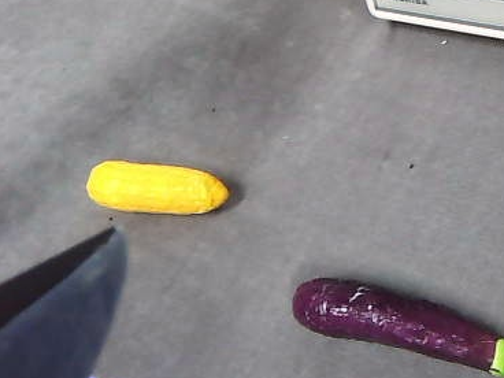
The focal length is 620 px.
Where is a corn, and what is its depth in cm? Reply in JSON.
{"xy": [121, 185], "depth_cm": 53.2}
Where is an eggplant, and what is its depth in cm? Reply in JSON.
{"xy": [336, 308], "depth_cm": 42.0}
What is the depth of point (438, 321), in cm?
40.5
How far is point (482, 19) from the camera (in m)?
0.539
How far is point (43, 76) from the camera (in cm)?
70.8
